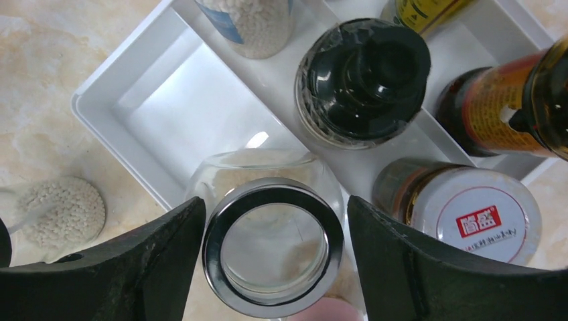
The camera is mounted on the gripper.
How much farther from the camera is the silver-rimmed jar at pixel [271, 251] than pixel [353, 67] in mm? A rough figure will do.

24 millimetres

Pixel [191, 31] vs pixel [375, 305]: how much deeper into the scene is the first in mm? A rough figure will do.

132 millimetres

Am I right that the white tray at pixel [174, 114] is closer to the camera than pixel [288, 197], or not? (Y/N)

N

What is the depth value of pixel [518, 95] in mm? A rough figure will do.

143 millimetres

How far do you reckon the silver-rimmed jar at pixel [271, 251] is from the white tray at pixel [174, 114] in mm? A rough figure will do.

165 millimetres

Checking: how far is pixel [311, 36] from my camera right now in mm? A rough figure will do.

234 millimetres

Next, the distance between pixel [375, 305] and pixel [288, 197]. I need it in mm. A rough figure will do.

52 millimetres

